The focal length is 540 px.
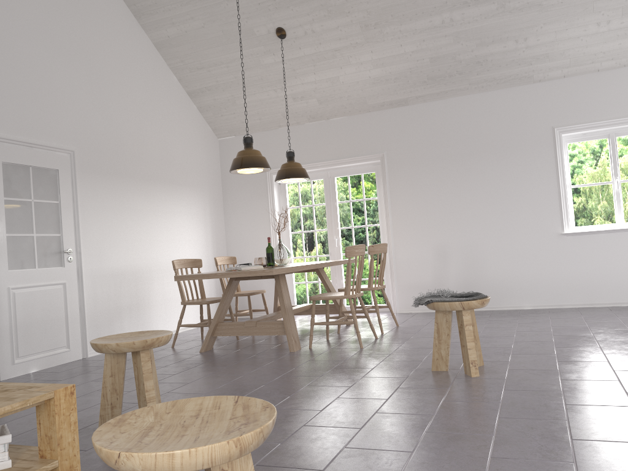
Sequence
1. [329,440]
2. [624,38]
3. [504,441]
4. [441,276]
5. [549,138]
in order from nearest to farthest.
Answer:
1. [504,441]
2. [329,440]
3. [624,38]
4. [549,138]
5. [441,276]

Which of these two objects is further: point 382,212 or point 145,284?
point 382,212

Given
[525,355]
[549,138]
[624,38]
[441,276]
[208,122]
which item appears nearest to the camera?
[525,355]

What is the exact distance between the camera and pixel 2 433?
1.74 metres

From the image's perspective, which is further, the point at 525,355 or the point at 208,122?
the point at 208,122

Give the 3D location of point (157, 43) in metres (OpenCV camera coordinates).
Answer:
(-1.94, -2.38, 6.76)

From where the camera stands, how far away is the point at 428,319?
6214 millimetres

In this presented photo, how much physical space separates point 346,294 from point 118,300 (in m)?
2.60

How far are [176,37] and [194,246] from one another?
263 centimetres

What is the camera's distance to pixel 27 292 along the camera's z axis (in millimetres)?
4823

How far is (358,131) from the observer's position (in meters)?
7.20

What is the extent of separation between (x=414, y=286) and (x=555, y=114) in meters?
2.62

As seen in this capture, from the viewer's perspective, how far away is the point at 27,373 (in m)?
4.75

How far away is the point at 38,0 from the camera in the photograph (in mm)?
5202

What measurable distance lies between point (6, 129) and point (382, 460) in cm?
433

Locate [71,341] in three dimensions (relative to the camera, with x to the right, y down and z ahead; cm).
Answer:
(-233, 102, 522)

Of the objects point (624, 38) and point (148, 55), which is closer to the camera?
point (624, 38)

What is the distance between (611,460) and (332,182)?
19.0 ft

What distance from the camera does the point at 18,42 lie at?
4946 millimetres

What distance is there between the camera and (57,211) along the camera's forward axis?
17.1 feet

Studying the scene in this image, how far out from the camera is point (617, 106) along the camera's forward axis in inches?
239

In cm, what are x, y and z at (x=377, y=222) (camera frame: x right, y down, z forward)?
(85, -18, 732)

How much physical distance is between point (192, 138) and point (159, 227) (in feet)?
4.90
